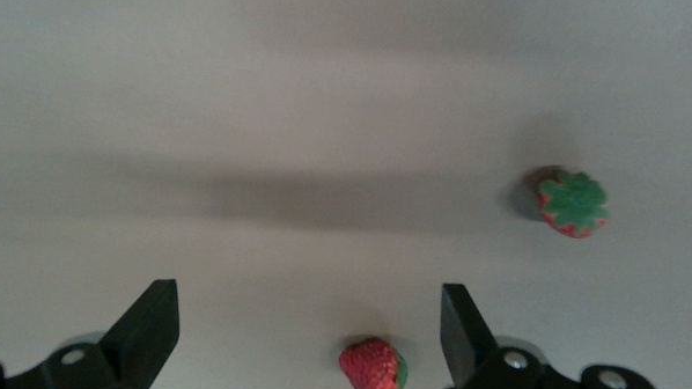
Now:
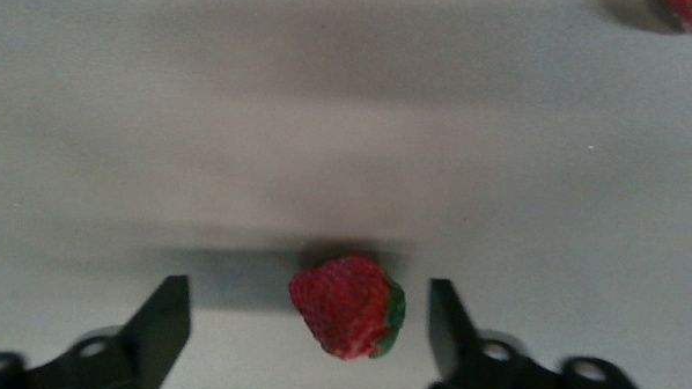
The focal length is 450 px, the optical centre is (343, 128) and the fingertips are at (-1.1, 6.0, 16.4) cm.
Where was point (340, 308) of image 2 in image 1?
[371, 377]
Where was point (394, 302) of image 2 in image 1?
[400, 371]
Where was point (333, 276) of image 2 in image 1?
[366, 356]
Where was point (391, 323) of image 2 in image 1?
[400, 383]
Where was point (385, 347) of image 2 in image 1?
out of view
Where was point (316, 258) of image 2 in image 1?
[354, 342]
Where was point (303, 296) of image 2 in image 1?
[349, 368]
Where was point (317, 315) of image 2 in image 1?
[358, 380]
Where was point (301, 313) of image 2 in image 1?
[348, 377]
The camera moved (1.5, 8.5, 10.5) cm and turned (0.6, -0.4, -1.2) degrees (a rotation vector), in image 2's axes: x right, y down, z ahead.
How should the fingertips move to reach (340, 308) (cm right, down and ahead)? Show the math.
Match in image 1: (371, 377)
Lens distortion: small
Without the rotation = (371, 377) rotated by (-0.6, 0.4, 1.2) degrees = (369, 384)
Disparity in y = 384 − 308 = 76 px
Pixels from centre = 384 − 128 = 256 px
Depth = (focal length × move down − pixels from centre × move ahead) / disparity = (450 × 8.5 − 256 × 10.5) / 76 = (3825 − 2688) / 76 = 1137 / 76 = 15.0 cm
Right of the camera = (x − centre x) × depth / focal length = (340 − 343) × 15.0 / 450 = -0.1 cm
Down from the camera = (y − centre y) × depth / focal length = (308 − 128) × 15.0 / 450 = 6.0 cm
Offset = (right, down, depth) − fingertips = (-0.1, 6.0, 15.0) − (-1.1, 6.0, 16.4) = (1.0, 0.0, -1.4) cm
Between the fingers? yes
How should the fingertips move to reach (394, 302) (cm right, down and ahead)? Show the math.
Match in image 1: (400, 371)
Lens distortion: small
Without the rotation = (400, 371) rotated by (-0.6, 0.4, 1.2) degrees = (398, 379)
Disparity in y = 379 − 302 = 77 px
Pixels from centre = 379 − 128 = 251 px
Depth = (focal length × move down − pixels from centre × move ahead) / disparity = (450 × 8.5 − 251 × 10.5) / 77 = (3825 − 2635.5) / 77 = 1189.5 / 77 = 15.4 cm
Right of the camera = (x − centre x) × depth / focal length = (394 − 343) × 15.4 / 450 = 1.7 cm
Down from the camera = (y − centre y) × depth / focal length = (302 − 128) × 15.4 / 450 = 6.0 cm
Offset = (right, down, depth) − fingertips = (1.7, 6.0, 15.4) − (-1.1, 6.0, 16.4) = (2.8, 0.0, -1.0) cm
Between the fingers? maybe
